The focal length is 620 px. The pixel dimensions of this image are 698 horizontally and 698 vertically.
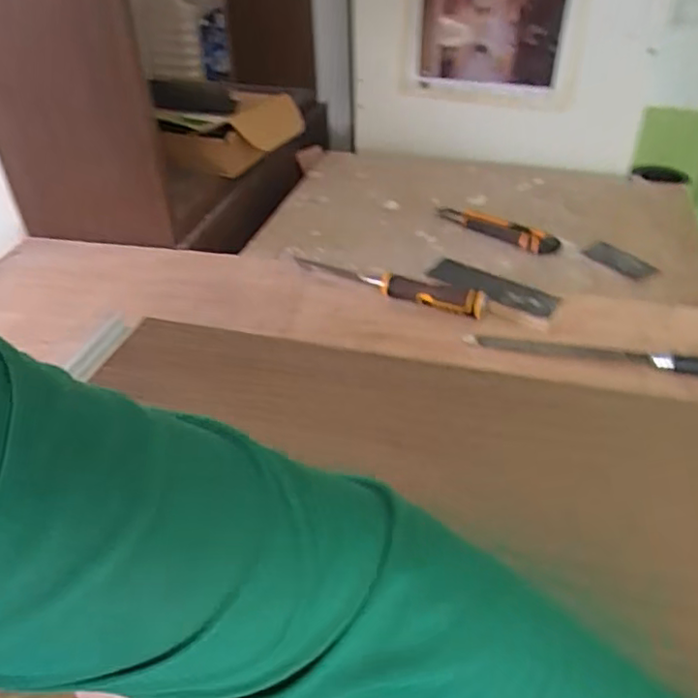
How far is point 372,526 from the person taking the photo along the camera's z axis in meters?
0.251

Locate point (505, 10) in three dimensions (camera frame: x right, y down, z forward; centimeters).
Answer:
(26.6, -57.3, 103.2)

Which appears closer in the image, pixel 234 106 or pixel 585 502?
pixel 585 502

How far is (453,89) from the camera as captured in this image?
3.739 ft

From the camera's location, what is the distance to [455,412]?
1.939ft

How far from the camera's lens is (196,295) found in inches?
32.66

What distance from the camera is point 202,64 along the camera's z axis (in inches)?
48.83

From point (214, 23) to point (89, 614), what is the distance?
1305mm

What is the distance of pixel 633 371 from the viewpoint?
661mm

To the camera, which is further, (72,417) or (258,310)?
(258,310)

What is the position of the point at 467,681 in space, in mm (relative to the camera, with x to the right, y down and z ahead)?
(45, 127, 235)

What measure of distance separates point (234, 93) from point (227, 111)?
0.034 metres

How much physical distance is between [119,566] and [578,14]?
1.130 meters

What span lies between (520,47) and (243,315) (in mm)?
699

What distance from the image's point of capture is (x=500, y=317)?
0.732 m

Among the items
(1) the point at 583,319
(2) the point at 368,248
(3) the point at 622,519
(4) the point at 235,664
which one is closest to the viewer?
(4) the point at 235,664

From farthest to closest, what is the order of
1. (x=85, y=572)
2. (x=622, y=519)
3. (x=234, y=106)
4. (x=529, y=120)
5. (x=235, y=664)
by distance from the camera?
1. (x=529, y=120)
2. (x=234, y=106)
3. (x=622, y=519)
4. (x=235, y=664)
5. (x=85, y=572)

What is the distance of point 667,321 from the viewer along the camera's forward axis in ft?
2.378

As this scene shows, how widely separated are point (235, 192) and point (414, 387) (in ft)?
1.921

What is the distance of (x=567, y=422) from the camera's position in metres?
0.562

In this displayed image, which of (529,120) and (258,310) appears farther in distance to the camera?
(529,120)

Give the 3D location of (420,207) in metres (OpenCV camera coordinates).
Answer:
(0.120, -0.235, 1.020)

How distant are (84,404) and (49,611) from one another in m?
0.065
